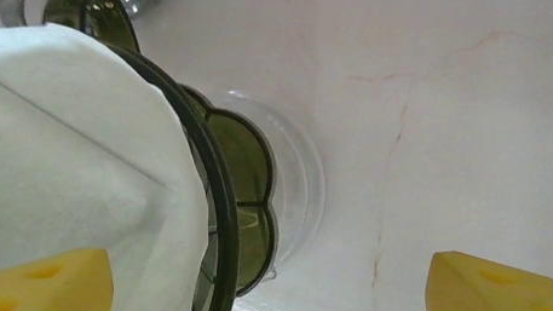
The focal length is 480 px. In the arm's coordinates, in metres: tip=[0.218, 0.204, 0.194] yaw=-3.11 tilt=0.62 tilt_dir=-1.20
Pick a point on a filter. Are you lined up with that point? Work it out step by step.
Filter: at (35, 165)
Spot straight below the gripper: (341, 199)
Gap right in the picture ≈ -0.072 m
Gap up in the picture ≈ 0.020 m
Picture right, in the arm's axes = (cos(yaw), sin(yaw)) = (cos(-3.11), sin(-3.11)) = (-1.000, -0.032)
Picture up, in the arm's axes = (-sin(yaw), cos(yaw)) = (0.032, -1.000)
Move = gap right × picture right + gap up × picture up = -0.072 × (-1.000, -0.032) + 0.020 × (0.032, -1.000) = (0.073, -0.018) m
New position = tip + move = (0.218, 0.204) + (0.073, -0.018) = (0.291, 0.186) m
Length of the move = √(0.073² + (-0.018)²) = 0.075 m
Lined up (within 0.02 m)? 0.075 ≥ 0.02, so no
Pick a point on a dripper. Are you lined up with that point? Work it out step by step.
Dripper: at (225, 213)
Spot straight below the gripper: (341, 199)
Gap right in the picture ≈ -0.014 m
Gap up in the picture ≈ 0.009 m (measured in the arm's xy plane; from this camera angle, the point appears below the landing spot)
Picture right, in the arm's axes = (cos(yaw), sin(yaw)) = (cos(-3.11), sin(-3.11)) = (-1.000, -0.032)
Picture up, in the arm's axes = (-sin(yaw), cos(yaw)) = (0.032, -1.000)
Move = gap right × picture right + gap up × picture up = -0.014 × (-1.000, -0.032) + 0.009 × (0.032, -1.000) = (0.014, -0.009) m
New position = tip + move = (0.218, 0.204) + (0.014, -0.009) = (0.232, 0.195) m
Length of the move = √(0.014² + (-0.009)²) = 0.017 m
Lined up (within 0.02 m)? 0.017 < 0.02, so yes
